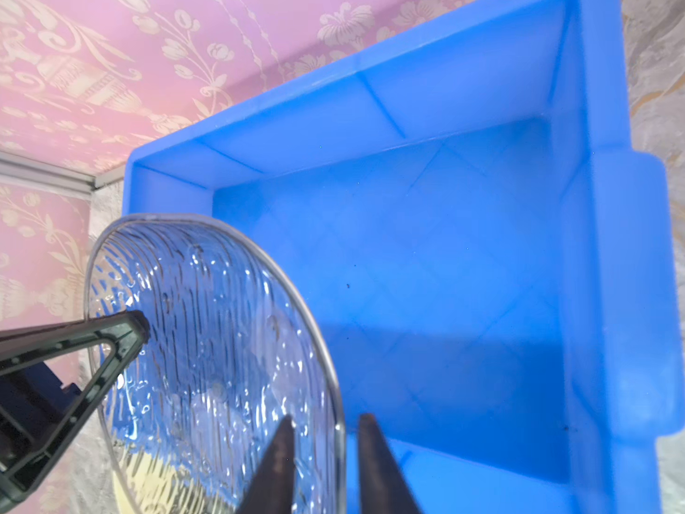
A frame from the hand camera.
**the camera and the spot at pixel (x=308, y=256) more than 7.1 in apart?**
Yes

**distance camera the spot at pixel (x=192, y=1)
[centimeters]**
24.0 cm

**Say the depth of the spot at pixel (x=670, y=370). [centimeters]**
10.8 cm

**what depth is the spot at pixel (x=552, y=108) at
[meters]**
0.199 m

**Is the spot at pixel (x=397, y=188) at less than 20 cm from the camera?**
No

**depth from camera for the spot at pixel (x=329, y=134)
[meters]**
0.235 m

